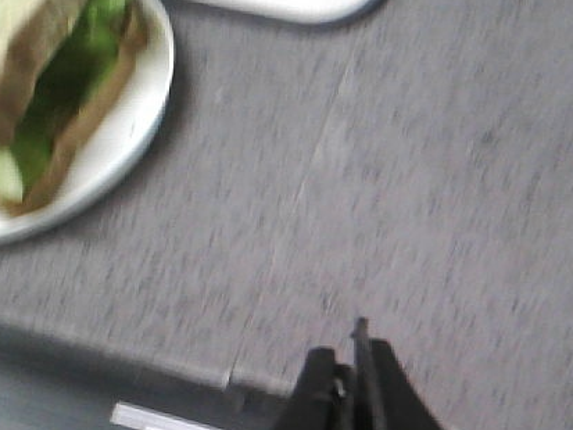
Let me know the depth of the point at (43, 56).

31.7 centimeters.

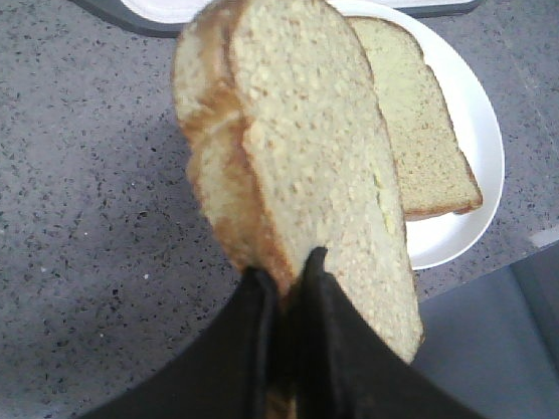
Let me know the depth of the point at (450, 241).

31.1 centimeters.

